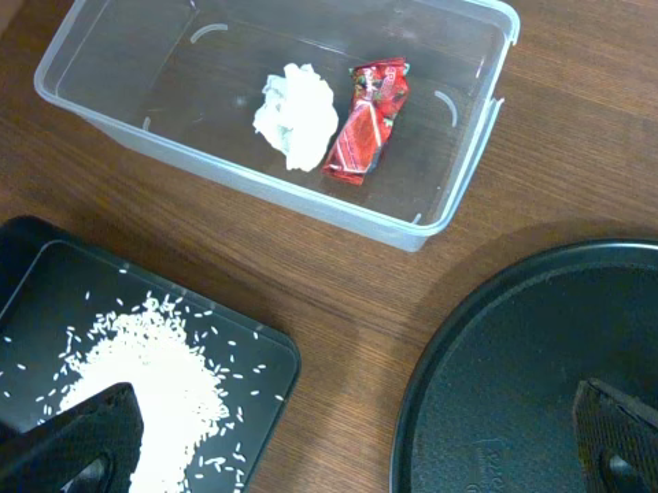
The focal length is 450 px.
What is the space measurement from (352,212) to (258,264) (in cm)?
13.2

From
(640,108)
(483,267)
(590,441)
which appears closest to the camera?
(590,441)

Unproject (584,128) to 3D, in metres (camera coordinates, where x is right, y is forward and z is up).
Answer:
(0.231, 0.386, 0.108)

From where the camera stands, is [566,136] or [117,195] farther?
[117,195]

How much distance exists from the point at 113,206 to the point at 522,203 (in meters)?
0.364

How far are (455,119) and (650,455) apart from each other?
0.367m

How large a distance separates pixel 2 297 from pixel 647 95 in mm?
597

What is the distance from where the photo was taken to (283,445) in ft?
1.125

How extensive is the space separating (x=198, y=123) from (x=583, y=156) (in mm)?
352

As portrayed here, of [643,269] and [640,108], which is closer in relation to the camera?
[643,269]

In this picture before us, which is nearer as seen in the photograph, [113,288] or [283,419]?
[283,419]

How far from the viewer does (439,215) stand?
0.286 meters

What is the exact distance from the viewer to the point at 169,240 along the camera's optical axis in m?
0.398

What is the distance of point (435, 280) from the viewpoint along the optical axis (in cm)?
36.4

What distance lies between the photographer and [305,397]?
0.350 meters

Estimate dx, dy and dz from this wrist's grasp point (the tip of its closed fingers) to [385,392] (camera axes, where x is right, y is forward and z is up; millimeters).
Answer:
(39, 250, -80)

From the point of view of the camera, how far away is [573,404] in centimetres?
32.3

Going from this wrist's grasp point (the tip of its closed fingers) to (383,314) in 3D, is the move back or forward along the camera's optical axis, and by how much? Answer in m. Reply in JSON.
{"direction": "forward", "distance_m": 0.266}

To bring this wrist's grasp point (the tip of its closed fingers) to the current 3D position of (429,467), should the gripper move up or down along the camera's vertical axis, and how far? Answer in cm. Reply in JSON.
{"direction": "down", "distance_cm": 13.0}

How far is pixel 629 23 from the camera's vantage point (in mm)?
410

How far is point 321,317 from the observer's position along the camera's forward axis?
36.6cm

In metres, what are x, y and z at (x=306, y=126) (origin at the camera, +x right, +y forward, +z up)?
(-0.018, 0.373, 0.100)

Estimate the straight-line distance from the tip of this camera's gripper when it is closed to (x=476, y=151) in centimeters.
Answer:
23.6

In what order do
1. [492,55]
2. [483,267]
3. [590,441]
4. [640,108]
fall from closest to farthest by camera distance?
[590,441] → [492,55] → [483,267] → [640,108]

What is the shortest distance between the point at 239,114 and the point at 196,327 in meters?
0.199

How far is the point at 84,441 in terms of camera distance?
79 mm

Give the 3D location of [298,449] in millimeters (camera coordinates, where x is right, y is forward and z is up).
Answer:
(-23, 341, -156)
